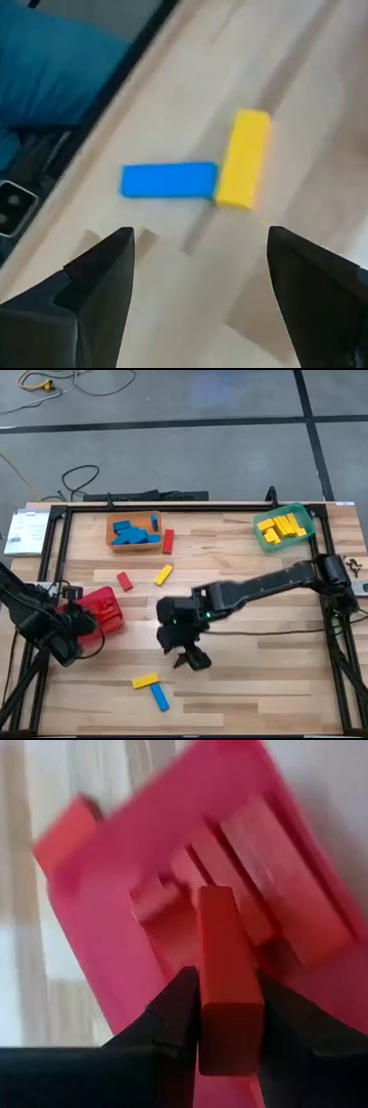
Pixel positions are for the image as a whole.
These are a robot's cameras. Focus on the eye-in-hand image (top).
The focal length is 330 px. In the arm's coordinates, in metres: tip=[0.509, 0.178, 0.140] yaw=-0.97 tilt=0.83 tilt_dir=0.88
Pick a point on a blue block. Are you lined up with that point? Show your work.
Blue block: pixel (168, 181)
Spot straight below the gripper: (241, 292)
Error right in the image: about -0.046 m
Error up in the image: about 0.080 m
Image right, in the arm's axes = (cos(yaw), sin(yaw)) = (cos(-0.97), sin(-0.97)) = (0.565, -0.825)
Image up, in the arm's axes = (-sin(yaw), cos(yaw)) = (0.825, 0.565)
Move = error right * image right + error up * image up = -0.046 * (0.565, -0.825) + 0.080 * (0.825, 0.565) = (0.040, 0.083) m
Goal = tip + move = (0.509, 0.178) + (0.040, 0.083) = (0.549, 0.261) m
Length of the move = sqrt(0.040^2 + 0.083^2) = 0.092 m
Lined up (within 0.02 m)? 0.092 >= 0.02, so no
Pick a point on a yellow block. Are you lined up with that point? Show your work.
Yellow block: pixel (245, 157)
Spot straight below the gripper: (241, 292)
Error right in the image: about 0.012 m
Error up in the image: about 0.090 m
Image right, in the arm's axes = (cos(yaw), sin(yaw)) = (cos(-0.97), sin(-0.97)) = (0.565, -0.825)
Image up, in the arm's axes = (-sin(yaw), cos(yaw)) = (0.825, 0.565)
Move = error right * image right + error up * image up = 0.012 * (0.565, -0.825) + 0.090 * (0.825, 0.565) = (0.081, 0.041) m
Goal = tip + move = (0.509, 0.178) + (0.081, 0.041) = (0.590, 0.219) m
Length of the move = sqrt(0.081^2 + 0.041^2) = 0.091 m
Lined up (within 0.02 m)? 0.091 >= 0.02, so no
